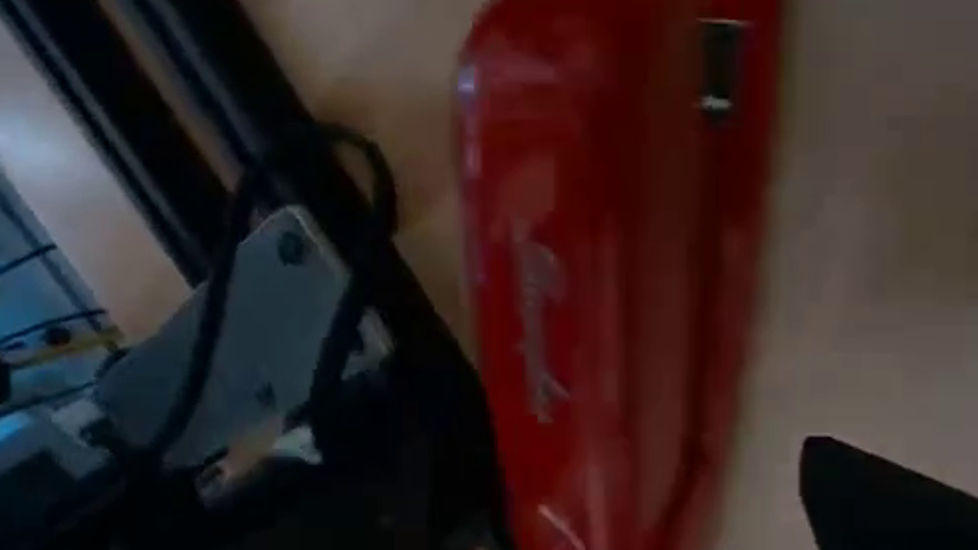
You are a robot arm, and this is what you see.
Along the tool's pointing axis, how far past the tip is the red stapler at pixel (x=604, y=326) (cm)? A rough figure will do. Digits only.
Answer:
1
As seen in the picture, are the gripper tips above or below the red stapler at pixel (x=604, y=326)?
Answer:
Below.
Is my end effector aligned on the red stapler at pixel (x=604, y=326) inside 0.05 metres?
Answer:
Yes.
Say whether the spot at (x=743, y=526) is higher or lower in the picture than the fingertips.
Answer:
Lower.
